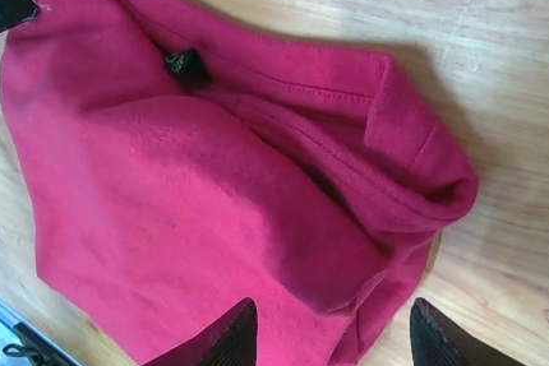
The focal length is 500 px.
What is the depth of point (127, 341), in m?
0.29
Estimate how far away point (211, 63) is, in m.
0.17
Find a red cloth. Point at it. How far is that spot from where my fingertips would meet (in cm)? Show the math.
Where the fingertips would meet: at (334, 311), depth ≈ 14.9 cm
Red cloth: at (294, 185), depth ≈ 14.7 cm
Forward = object depth - fingertip depth = 14.7 - 14.9 = -0.2 cm
Right of the fingertips ≈ -1.2 cm
Down from the fingertips ≈ -3.8 cm
Straight-line distance = √(forward² + right² + down²) = √((-0.2)² + (-1.2)² + (-3.8)²) = 4.0 cm
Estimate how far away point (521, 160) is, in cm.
13.1
